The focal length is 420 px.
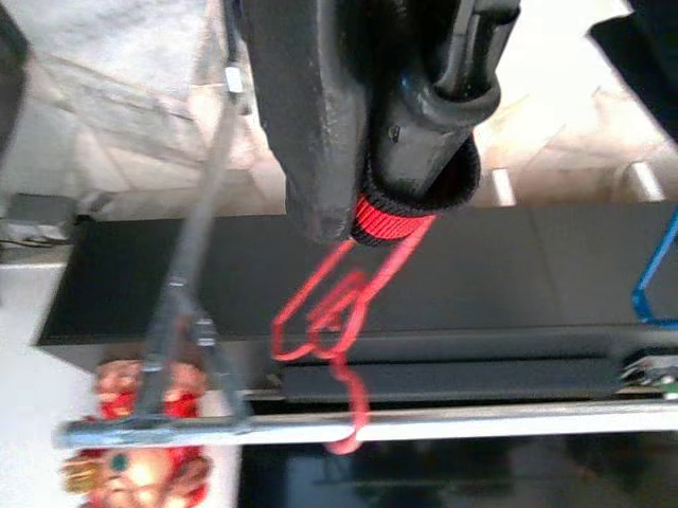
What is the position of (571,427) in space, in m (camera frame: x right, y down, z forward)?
(0.179, 0.127, 0.322)

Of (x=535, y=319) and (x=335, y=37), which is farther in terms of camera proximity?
(x=535, y=319)

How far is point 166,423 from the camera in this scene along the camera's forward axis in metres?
0.345

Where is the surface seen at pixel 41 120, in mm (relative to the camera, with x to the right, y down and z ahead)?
(-737, -355, 1040)

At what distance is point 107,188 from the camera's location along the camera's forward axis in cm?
126.1

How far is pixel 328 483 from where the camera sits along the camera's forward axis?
0.956 meters

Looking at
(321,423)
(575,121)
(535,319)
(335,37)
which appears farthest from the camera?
(575,121)

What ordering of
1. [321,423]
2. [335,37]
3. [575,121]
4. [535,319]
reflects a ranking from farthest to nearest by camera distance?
[575,121], [535,319], [321,423], [335,37]

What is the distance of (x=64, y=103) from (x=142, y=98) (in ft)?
0.623

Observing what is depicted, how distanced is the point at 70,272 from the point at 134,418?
0.785 metres

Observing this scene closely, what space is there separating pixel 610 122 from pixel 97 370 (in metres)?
1.411

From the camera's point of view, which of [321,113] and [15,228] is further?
[15,228]

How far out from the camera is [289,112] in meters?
0.087

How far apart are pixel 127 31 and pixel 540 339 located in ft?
3.502

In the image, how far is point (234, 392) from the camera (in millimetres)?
351

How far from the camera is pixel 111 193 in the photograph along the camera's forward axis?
128.0cm

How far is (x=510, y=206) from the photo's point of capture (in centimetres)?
100.3

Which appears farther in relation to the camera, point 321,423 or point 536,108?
point 536,108

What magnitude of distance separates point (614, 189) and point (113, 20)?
53.38 inches

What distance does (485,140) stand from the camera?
112.5 centimetres

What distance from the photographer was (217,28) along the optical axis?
857 mm

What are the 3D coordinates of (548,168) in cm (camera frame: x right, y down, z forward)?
(60.9, -27.3, 121.9)

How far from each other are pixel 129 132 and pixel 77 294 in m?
0.434
